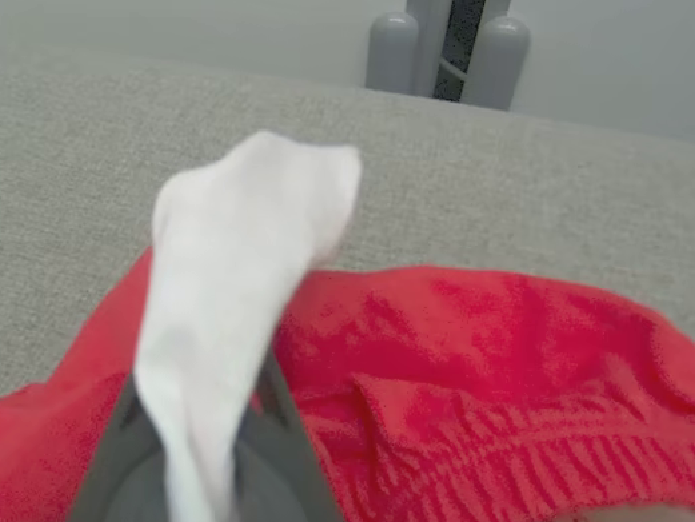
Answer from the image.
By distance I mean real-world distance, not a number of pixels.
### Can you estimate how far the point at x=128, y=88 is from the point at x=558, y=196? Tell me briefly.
Around 18.3 cm.

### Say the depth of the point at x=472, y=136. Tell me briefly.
Roughly 27.3 cm.

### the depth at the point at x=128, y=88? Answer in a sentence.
That's 28.6 cm.

